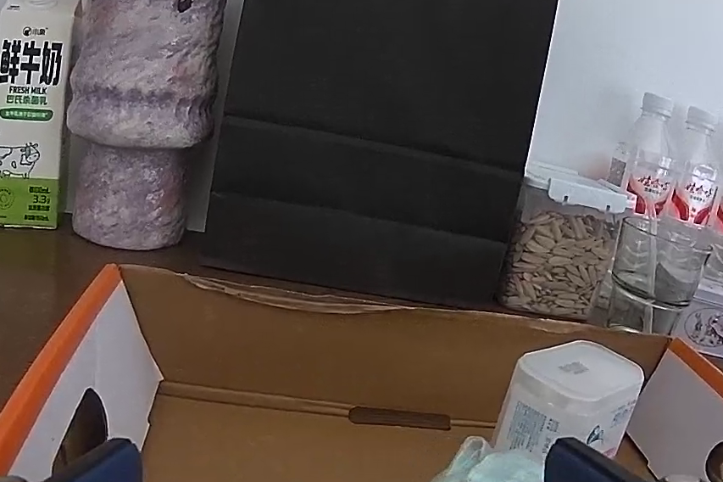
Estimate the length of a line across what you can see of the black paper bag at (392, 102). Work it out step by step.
Real size ≈ 24.7 cm
Endpoints: (230, 71), (531, 130)
Apparent size = √((531 - 230)² + (130 - 71)²) = 307 px
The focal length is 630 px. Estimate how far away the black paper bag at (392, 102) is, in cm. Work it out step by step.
Distance from the camera = focal length × real size / apparent size = 630 × 24.7 / 307 = 50.7 cm
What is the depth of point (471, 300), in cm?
54.0
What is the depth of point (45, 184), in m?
0.52
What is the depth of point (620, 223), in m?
0.52
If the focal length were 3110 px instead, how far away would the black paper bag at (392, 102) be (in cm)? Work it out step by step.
Distance from the camera = focal length × real size / apparent size = 3110 × 24.7 / 307 = 250.2 cm
